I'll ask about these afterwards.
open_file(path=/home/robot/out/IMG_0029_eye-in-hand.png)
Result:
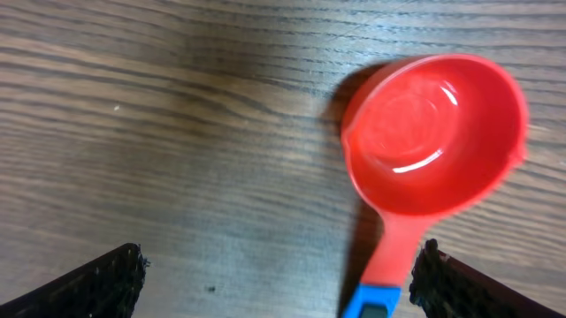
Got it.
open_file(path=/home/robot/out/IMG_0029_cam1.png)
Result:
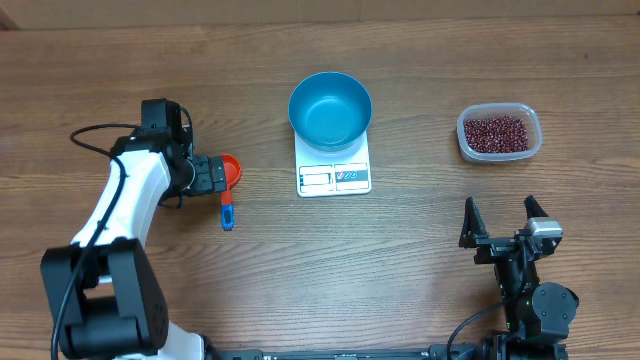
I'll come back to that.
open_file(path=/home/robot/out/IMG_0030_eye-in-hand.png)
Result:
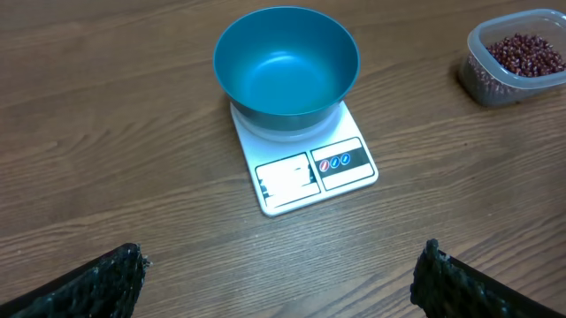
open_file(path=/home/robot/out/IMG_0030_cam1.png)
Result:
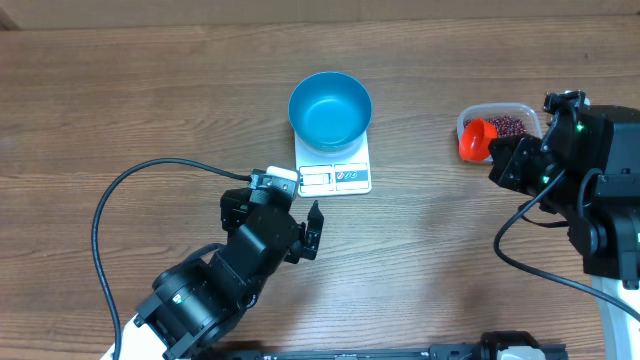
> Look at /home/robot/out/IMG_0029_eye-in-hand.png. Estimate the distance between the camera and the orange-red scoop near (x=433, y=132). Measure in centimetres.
About 12.9 cm from the camera.
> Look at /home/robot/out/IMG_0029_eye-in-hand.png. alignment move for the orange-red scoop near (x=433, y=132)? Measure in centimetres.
Move the gripper 6.9 cm to the right and 2.6 cm up.
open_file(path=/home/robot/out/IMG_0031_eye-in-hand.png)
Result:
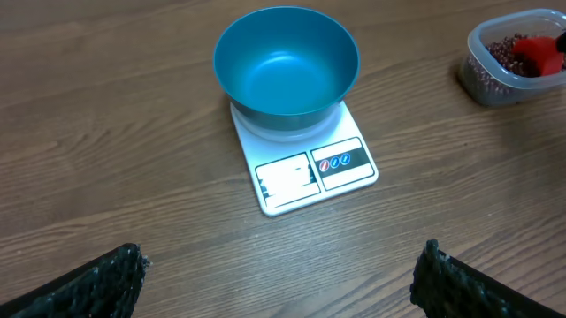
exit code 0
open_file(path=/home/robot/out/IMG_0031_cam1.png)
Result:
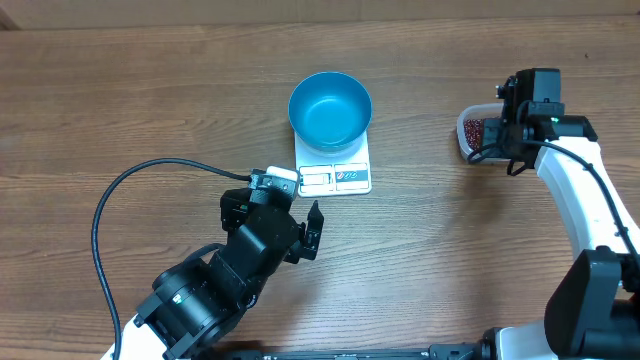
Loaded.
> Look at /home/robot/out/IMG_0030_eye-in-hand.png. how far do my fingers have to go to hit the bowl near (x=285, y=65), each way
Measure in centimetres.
0.1 cm to the right, 1.4 cm up and 34.4 cm forward.
